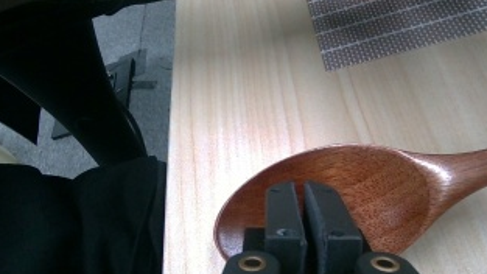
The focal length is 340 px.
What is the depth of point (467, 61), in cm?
13.3
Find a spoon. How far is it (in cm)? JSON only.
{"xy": [400, 187], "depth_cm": 8.6}
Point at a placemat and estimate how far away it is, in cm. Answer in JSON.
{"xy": [367, 27], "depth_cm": 15.6}
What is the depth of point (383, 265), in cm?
6.5
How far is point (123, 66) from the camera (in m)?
1.28
